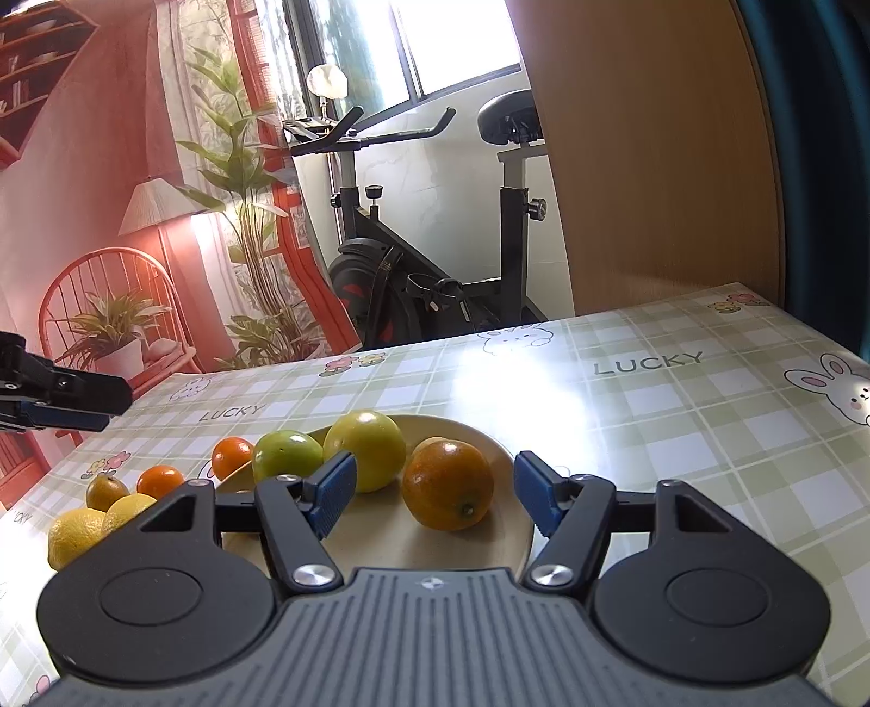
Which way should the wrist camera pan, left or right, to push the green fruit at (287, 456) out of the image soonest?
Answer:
right
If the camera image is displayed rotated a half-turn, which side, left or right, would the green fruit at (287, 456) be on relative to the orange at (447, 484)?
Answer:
right
